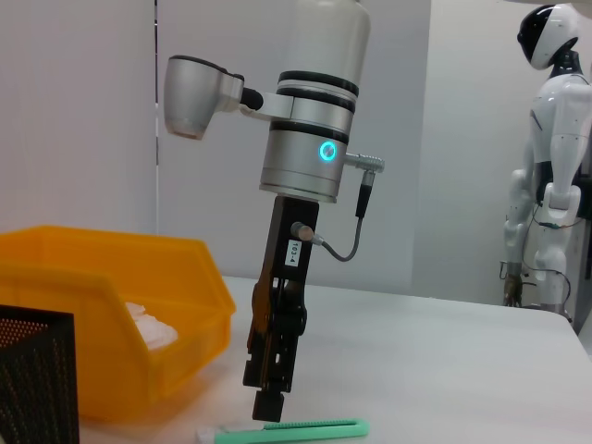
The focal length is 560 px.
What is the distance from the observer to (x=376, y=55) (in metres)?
0.770

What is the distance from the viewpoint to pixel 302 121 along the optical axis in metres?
0.352

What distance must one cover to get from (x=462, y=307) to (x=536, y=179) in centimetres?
134.3

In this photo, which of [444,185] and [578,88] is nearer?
[578,88]

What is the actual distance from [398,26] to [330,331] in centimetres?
42.0

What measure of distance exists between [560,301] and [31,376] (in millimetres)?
1655

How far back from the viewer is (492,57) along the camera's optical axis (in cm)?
227.8

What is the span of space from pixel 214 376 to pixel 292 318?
186 millimetres

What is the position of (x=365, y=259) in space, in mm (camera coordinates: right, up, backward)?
(109, -50, -808)

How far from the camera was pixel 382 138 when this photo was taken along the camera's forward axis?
78.2cm

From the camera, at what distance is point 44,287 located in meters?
0.412

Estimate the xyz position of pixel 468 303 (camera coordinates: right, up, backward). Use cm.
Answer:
(23.5, -10.5, -74.7)

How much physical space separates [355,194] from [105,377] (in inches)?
18.72

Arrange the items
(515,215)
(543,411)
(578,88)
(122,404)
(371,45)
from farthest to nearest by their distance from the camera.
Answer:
1. (515,215)
2. (578,88)
3. (371,45)
4. (543,411)
5. (122,404)

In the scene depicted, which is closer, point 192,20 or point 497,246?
point 192,20

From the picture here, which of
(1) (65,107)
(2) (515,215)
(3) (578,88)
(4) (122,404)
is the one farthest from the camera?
(2) (515,215)

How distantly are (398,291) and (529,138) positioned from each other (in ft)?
4.628

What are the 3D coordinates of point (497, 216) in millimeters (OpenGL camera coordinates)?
(860, 32, -2353)

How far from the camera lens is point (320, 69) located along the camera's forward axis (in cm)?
34.7

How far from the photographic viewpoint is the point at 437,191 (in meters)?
2.409

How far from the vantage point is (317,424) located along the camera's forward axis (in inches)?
16.37

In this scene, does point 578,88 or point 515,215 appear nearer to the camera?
point 578,88

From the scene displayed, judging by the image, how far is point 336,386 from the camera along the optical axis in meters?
0.497
